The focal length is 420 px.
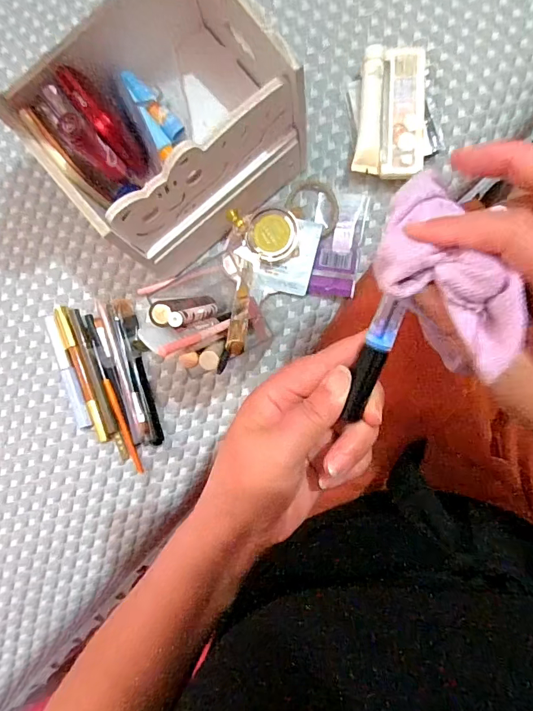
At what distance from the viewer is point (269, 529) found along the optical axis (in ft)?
0.812

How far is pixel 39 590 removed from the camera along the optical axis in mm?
432

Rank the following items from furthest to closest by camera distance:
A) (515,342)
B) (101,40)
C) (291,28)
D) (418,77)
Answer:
(291,28) > (418,77) > (101,40) > (515,342)

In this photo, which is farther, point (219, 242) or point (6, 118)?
point (219, 242)

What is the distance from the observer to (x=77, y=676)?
0.907ft

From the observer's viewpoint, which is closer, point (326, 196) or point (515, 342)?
point (515, 342)

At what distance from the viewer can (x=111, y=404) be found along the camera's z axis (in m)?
0.413

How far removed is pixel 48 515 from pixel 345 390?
354 mm

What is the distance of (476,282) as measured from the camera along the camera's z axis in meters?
0.190

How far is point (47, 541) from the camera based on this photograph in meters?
0.429

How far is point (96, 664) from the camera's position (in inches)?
10.57

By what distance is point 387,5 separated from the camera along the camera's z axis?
403mm

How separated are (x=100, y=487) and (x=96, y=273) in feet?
0.709

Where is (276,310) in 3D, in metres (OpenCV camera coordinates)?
(0.010, -0.044, 0.412)

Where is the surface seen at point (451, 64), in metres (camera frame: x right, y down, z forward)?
(0.173, -0.272, 0.395)

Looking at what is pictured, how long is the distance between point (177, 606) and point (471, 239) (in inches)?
9.94

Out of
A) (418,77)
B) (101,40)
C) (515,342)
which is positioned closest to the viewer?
(515,342)

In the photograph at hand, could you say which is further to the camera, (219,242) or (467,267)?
(219,242)

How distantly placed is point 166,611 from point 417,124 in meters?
0.425

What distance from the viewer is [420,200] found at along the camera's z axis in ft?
0.694

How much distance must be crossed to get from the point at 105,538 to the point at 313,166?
0.427m

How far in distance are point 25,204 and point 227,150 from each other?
25.3 cm

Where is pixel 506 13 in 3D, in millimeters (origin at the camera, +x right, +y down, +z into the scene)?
(221, -314, 388)
